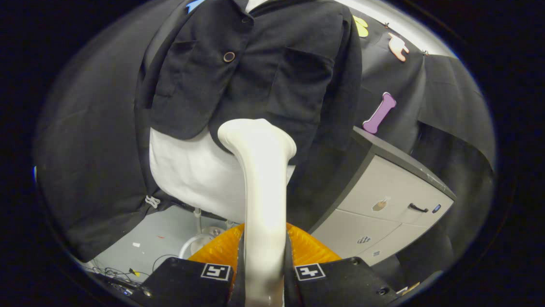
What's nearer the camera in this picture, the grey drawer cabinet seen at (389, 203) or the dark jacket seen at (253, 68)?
the dark jacket
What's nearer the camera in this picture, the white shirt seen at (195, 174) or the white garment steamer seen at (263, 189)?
the white garment steamer
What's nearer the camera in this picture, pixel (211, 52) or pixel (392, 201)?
pixel (211, 52)
